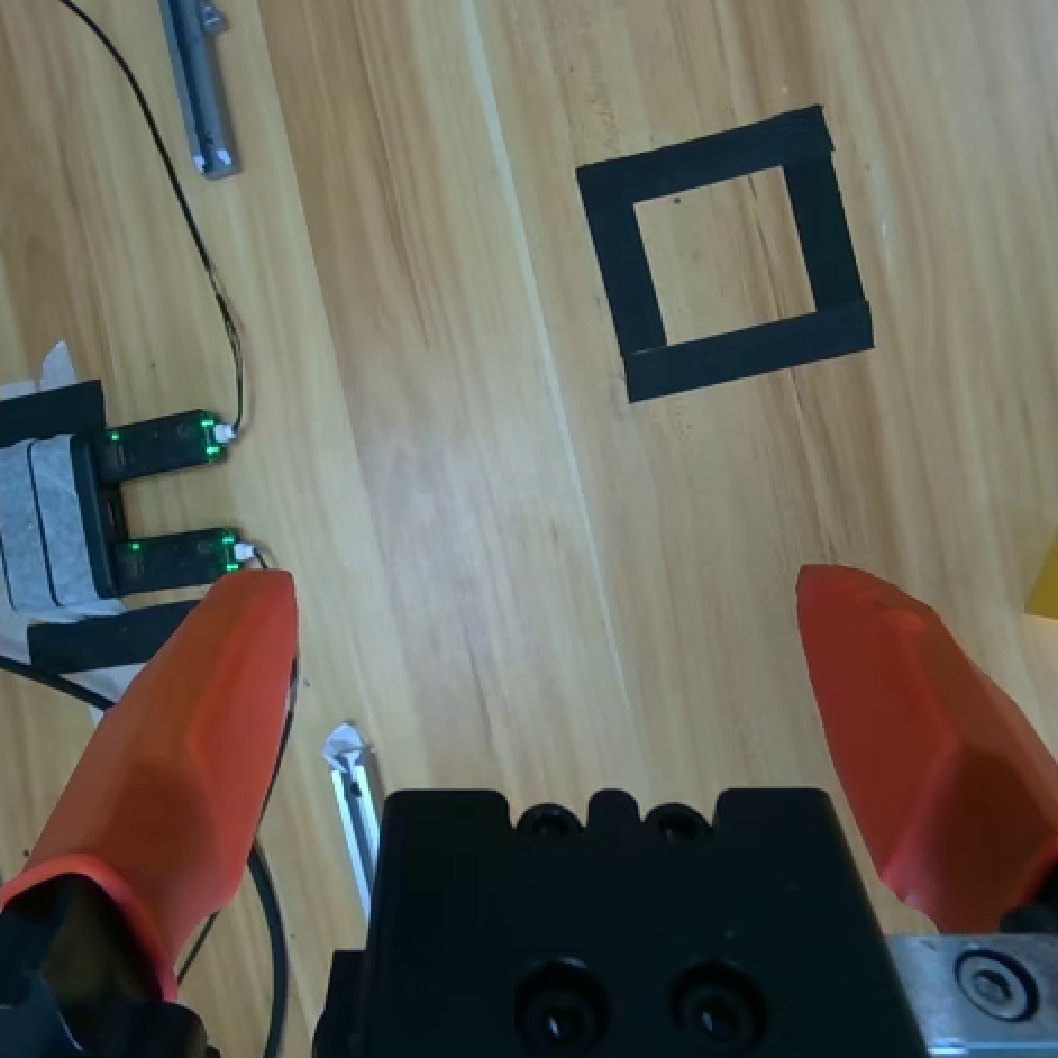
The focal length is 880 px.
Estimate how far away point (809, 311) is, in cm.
36.1
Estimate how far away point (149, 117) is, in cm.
38.6
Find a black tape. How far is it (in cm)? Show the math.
Position in the image: (791, 142)
Edge pixels: (605, 284), (845, 227)
Apparent size = √((845 − 605)² + (284 − 227)²) = 247 px
True size ≈ 10.0 cm
Depth = focal length × true size ÷ apparent size = 880 × 10.0 ÷ 247 = 35.6 cm
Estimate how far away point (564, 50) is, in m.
0.368
